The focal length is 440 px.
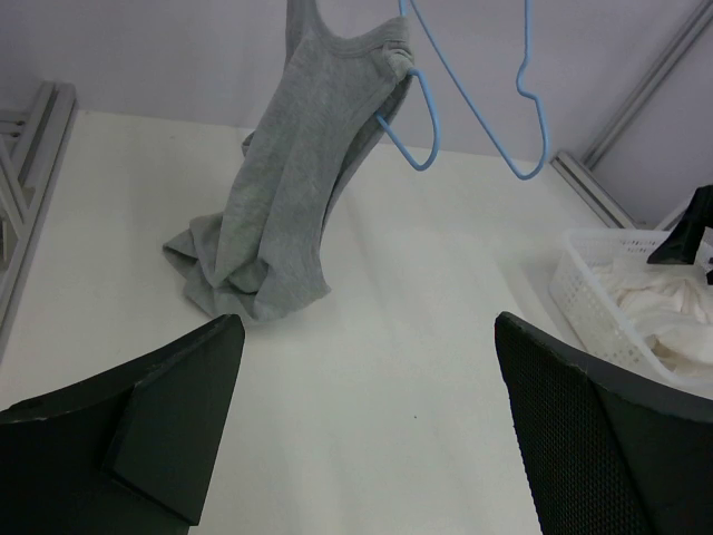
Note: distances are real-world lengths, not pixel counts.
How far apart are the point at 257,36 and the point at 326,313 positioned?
17.33 inches

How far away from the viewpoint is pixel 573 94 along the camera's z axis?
90.2 cm

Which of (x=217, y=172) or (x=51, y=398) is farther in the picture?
(x=217, y=172)

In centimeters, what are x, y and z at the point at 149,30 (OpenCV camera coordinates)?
(-30.3, -33.9, 61.4)

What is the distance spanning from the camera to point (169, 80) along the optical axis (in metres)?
0.672

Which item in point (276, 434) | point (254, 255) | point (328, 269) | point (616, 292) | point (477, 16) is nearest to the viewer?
point (276, 434)

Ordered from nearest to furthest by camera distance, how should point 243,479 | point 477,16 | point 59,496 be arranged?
1. point 59,496
2. point 243,479
3. point 477,16

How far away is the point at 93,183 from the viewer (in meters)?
0.575

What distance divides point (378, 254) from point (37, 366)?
424mm

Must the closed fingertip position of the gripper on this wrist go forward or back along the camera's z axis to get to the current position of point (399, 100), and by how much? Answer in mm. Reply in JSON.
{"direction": "forward", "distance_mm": 137}

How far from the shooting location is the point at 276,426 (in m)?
0.433

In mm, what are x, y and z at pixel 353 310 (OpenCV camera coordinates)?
(-11, 54, 561)

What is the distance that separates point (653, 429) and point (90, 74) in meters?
0.787

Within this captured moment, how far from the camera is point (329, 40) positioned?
34.7 centimetres

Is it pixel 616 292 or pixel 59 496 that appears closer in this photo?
pixel 59 496

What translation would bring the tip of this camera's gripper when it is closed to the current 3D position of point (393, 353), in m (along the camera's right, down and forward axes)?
(0.038, 0.086, 0.385)

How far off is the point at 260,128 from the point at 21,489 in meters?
0.403

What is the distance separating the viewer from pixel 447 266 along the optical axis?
67.4 centimetres

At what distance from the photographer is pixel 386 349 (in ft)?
1.758

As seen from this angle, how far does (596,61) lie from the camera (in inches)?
33.71

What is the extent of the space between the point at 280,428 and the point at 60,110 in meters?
0.539

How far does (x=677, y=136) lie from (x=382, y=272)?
72.0cm

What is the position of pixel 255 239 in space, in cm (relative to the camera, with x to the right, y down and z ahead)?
(-11.6, -3.2, 47.3)

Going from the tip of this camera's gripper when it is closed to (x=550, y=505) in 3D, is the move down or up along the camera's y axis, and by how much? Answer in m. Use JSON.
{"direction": "down", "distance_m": 0.038}

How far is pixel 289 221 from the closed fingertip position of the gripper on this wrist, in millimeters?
290

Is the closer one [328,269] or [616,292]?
[328,269]

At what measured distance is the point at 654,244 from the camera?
735 millimetres
